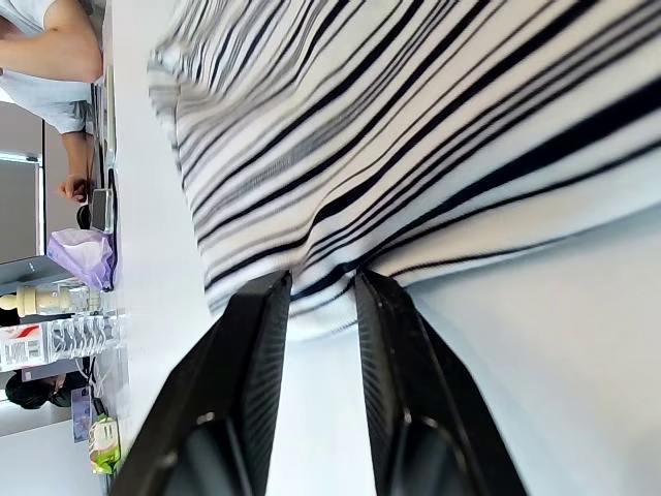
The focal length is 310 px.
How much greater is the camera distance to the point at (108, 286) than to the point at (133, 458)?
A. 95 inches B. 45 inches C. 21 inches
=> C
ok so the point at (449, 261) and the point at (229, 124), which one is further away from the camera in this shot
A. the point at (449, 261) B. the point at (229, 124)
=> B
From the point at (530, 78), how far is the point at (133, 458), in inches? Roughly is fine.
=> 4 inches
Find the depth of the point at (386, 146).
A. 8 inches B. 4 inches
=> B
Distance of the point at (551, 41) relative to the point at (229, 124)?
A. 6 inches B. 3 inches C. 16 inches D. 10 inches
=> A
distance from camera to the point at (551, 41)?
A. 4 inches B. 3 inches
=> B
